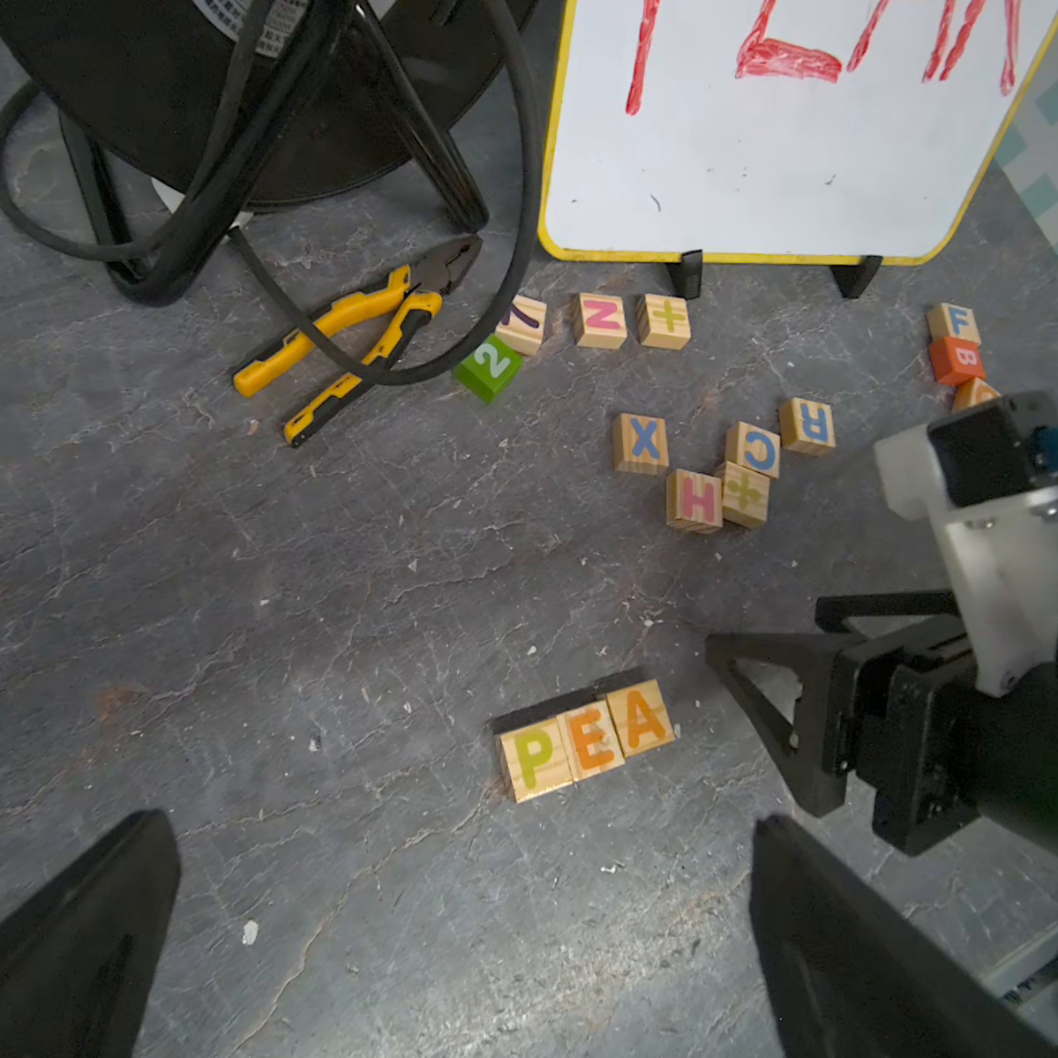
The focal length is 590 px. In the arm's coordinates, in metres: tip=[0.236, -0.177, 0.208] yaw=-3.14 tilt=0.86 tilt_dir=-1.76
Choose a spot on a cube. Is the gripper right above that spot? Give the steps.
Cube: pixel (488, 369)
Where the gripper would land: (364, 791)
Error right in the picture ≈ 0.058 m
Error up in the picture ≈ 0.212 m
Picture right, in the arm's axes = (cos(yaw), sin(yaw)) = (cos(-3.14), sin(-3.14)) = (-1.000, -0.002)
Picture up, in the arm's axes = (-sin(yaw), cos(yaw)) = (0.002, -1.000)
Move = error right * picture right + error up * picture up = 0.058 * (-1.000, -0.002) + 0.212 * (0.002, -1.000) = (-0.058, -0.212) m
Target = tip + move = (0.236, -0.177) + (-0.058, -0.212) = (0.178, -0.389) m
Length of the move = sqrt((-0.058)^2 + (-0.212)^2) = 0.220 m
Lined up (within 0.02 m)? 0.220 >= 0.02, so no
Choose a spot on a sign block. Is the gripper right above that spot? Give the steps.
Sign block: pixel (806, 416)
Where the gripper would land: (364, 791)
Error right in the picture ≈ 0.274 m
Error up in the picture ≈ 0.210 m
Picture right, in the arm's axes = (cos(yaw), sin(yaw)) = (cos(-3.14), sin(-3.14)) = (-1.000, -0.002)
Picture up, in the arm's axes = (-sin(yaw), cos(yaw)) = (0.002, -1.000)
Move = error right * picture right + error up * picture up = 0.274 * (-1.000, -0.002) + 0.210 * (0.002, -1.000) = (-0.274, -0.211) m
Target = tip + move = (0.236, -0.177) + (-0.274, -0.211) = (-0.038, -0.388) m
Length of the move = sqrt((-0.274)^2 + (-0.211)^2) = 0.346 m
Lined up (within 0.02 m)? 0.346 >= 0.02, so no
